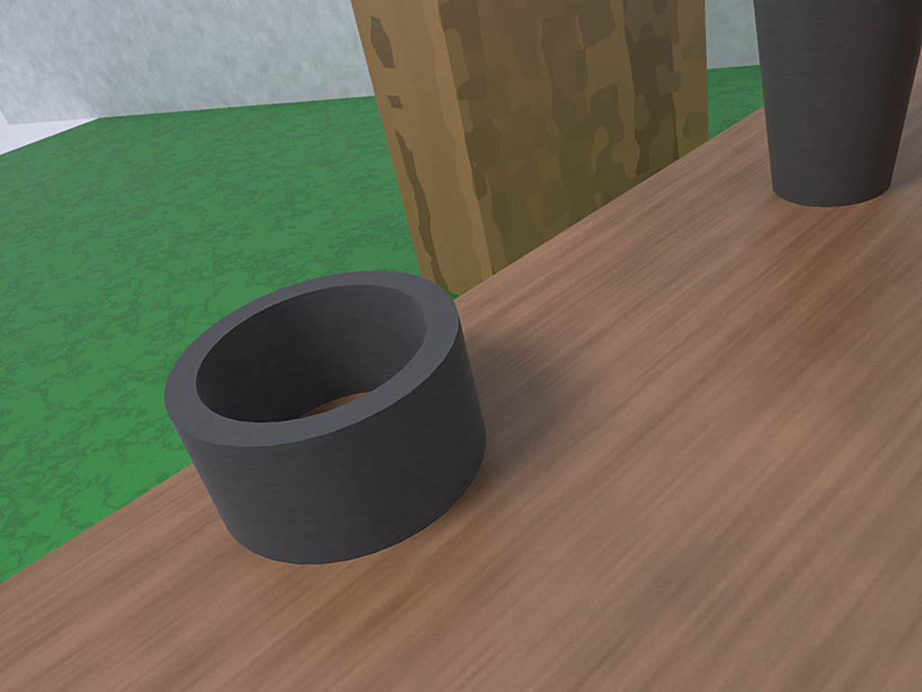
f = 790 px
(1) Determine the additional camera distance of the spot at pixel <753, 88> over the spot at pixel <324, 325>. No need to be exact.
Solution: 228 cm farther.
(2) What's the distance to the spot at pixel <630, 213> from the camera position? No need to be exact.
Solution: Depth: 39 cm.
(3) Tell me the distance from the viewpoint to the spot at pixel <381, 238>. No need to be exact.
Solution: Roughly 219 cm from the viewpoint.
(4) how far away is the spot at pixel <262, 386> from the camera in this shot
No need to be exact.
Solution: Somewhere near 29 cm.
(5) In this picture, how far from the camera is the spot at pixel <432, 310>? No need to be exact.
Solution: Its depth is about 26 cm.
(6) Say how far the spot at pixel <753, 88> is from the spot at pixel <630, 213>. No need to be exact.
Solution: Around 247 cm, point to point.
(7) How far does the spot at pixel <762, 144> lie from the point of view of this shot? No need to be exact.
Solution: The camera is 43 cm from the spot at pixel <762, 144>.
